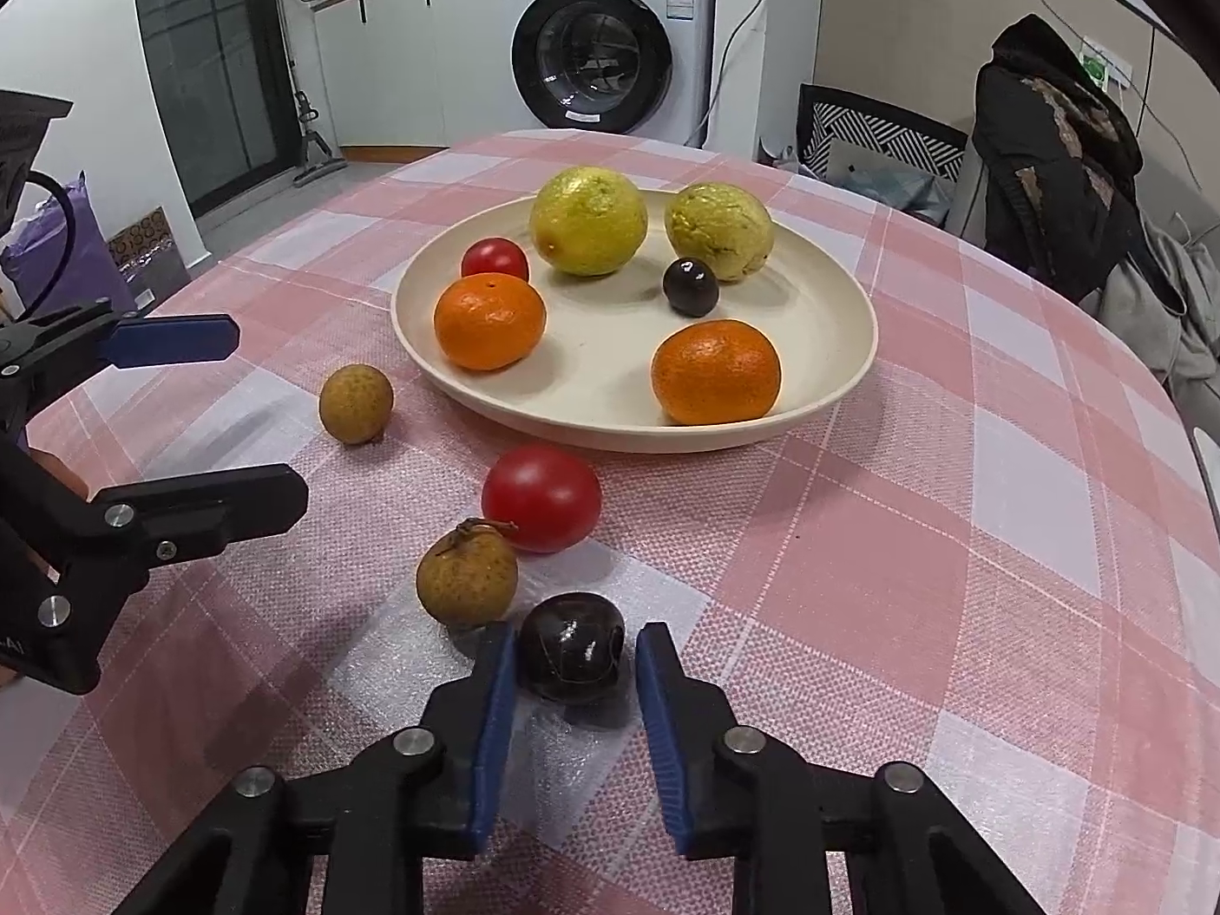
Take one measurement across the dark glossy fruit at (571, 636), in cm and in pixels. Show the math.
True span ≈ 2.6 cm
Edges: (571, 592), (571, 705)
Span in pixels = 705 − 592 = 113 px
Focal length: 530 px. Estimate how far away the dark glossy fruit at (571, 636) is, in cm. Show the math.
Depth = focal length × true span / span in pixels = 530 × 2.6 / 113 = 12.2 cm
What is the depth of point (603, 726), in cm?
12.0
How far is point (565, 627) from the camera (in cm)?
11.4
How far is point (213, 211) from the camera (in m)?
1.57
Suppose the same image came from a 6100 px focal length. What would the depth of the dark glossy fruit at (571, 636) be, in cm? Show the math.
Depth = focal length × true span / span in pixels = 6100 × 2.6 / 113 = 140.4 cm
